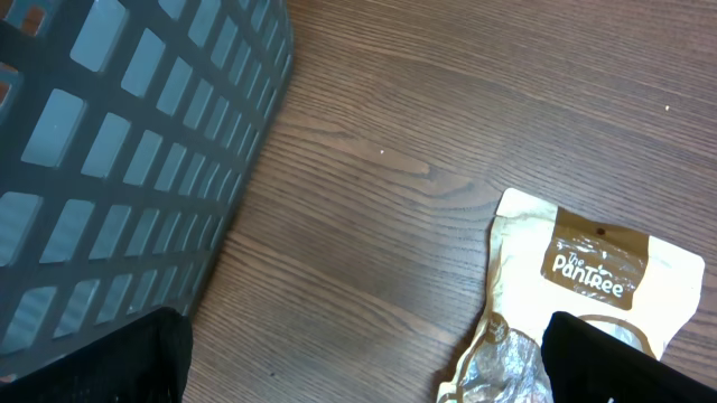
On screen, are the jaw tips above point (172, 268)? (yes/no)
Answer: no
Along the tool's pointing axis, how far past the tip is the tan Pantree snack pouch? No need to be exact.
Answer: approx. 6 inches
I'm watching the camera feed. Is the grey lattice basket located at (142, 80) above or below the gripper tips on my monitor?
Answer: above
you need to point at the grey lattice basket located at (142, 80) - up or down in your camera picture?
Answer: up
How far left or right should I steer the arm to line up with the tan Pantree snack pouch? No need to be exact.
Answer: 7 inches right
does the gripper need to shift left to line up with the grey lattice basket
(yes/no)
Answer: yes
